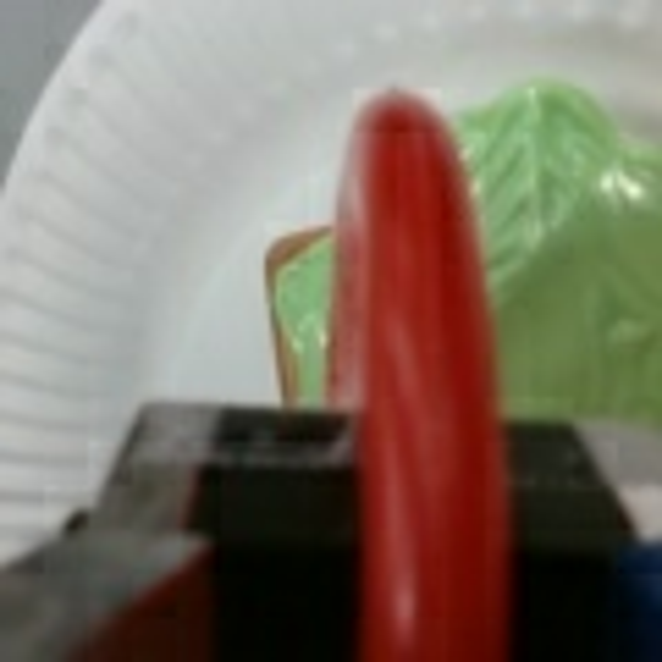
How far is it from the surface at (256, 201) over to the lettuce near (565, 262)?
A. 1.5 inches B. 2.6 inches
B. 2.6 inches

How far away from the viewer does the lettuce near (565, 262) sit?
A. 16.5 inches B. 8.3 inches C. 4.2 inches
C. 4.2 inches

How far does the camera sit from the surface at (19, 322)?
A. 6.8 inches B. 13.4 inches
A. 6.8 inches

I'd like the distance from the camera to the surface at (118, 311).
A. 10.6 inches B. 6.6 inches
B. 6.6 inches

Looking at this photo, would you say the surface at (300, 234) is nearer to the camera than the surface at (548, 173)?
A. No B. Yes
A. No

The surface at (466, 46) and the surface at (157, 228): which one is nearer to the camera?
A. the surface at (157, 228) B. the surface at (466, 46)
B. the surface at (466, 46)

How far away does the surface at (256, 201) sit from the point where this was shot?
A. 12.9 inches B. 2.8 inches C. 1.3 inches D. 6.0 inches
D. 6.0 inches

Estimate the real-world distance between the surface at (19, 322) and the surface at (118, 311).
0.9 inches

